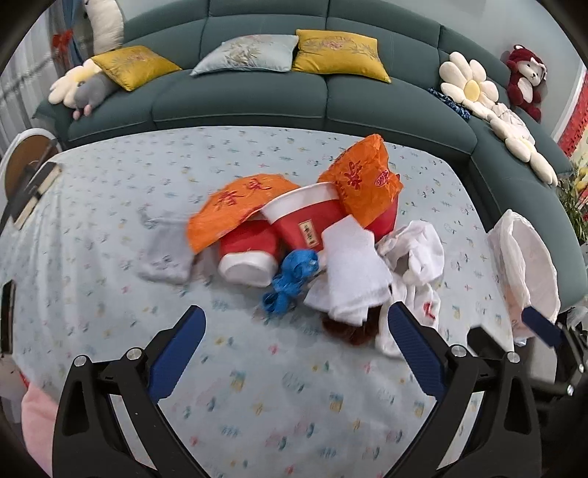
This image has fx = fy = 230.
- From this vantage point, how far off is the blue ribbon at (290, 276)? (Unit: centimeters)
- It's roughly 20.9 centimeters from the lens.
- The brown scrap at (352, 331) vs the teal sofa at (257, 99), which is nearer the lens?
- That would be the brown scrap.
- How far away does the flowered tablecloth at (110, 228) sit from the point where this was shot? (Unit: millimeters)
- About 264 millimeters.
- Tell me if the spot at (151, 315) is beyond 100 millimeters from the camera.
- yes
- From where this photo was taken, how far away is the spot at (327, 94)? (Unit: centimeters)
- Close to 70.9 centimeters.
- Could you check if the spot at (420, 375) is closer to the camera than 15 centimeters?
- yes
